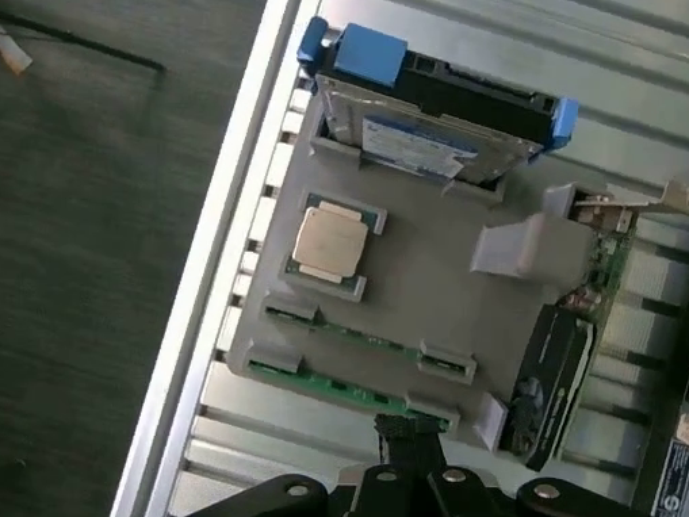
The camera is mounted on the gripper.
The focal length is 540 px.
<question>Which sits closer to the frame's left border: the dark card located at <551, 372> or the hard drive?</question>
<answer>The hard drive.</answer>
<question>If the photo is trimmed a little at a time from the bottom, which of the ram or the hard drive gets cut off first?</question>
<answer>The ram.</answer>
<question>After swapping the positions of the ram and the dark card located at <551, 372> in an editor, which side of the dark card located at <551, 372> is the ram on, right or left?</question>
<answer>Right.</answer>
